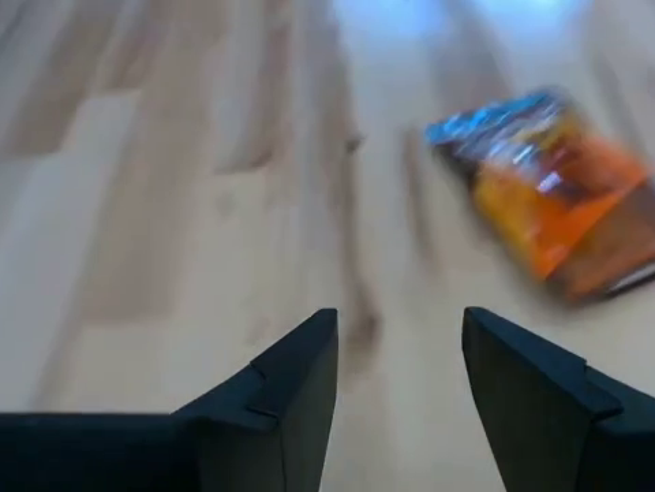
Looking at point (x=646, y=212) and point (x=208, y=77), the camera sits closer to point (x=646, y=212).
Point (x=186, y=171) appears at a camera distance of 23.5 cm.
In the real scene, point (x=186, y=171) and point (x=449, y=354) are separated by 16.0 cm, point to point.
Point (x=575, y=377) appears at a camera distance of 6.5 cm.
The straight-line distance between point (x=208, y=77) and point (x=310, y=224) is 13.4 cm.
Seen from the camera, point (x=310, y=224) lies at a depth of 20.8 cm.
